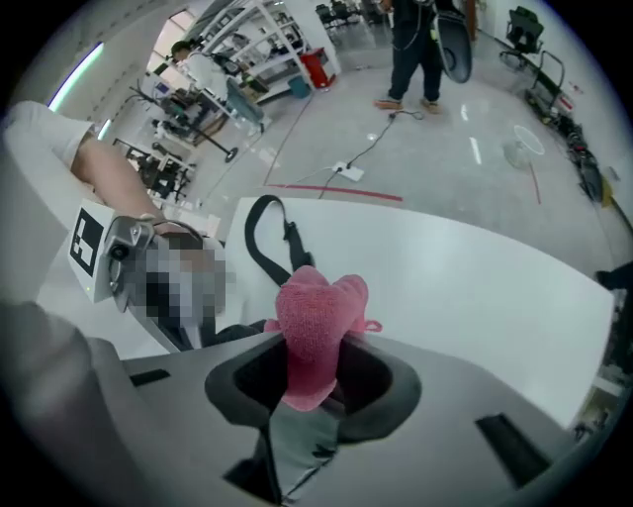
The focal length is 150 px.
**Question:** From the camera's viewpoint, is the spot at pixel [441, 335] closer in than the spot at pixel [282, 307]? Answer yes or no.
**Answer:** no

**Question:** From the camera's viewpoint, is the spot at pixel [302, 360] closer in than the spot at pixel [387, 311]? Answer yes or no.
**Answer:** yes

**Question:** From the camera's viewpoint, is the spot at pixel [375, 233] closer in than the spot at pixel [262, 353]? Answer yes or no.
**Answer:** no

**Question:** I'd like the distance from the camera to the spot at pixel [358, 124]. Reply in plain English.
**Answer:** Looking through the camera, the spot at pixel [358, 124] is about 110.2 cm away.

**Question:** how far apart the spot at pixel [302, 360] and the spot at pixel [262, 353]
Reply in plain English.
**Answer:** The direct distance between the spot at pixel [302, 360] and the spot at pixel [262, 353] works out to 2.3 cm.

